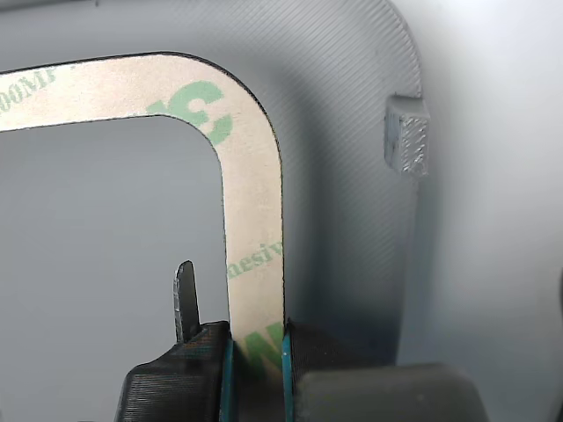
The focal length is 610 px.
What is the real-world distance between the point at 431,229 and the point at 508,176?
0.104ft

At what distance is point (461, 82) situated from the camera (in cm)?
17.6

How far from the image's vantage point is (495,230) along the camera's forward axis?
194mm

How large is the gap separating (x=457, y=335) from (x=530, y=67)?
0.325ft

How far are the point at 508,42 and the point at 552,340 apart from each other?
11.2 centimetres

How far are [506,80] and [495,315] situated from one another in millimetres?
84

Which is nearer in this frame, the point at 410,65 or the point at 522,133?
the point at 410,65

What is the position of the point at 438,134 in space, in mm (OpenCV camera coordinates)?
(46, -28, 184)

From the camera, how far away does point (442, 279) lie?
0.664 feet

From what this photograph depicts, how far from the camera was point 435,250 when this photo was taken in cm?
19.9

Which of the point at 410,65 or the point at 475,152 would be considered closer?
the point at 410,65

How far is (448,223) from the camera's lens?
7.66 inches

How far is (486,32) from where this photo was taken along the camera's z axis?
0.169 meters

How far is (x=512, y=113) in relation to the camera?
0.177 metres

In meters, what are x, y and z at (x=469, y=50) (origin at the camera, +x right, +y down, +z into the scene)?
(0.055, -0.054, 0.172)

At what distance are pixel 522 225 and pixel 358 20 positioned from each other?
10.0 centimetres

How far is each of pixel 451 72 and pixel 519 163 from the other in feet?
0.123

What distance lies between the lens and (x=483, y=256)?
0.197m

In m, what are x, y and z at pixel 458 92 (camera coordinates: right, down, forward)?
(0.052, -0.041, 0.178)

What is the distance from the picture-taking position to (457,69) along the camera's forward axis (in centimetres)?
17.5
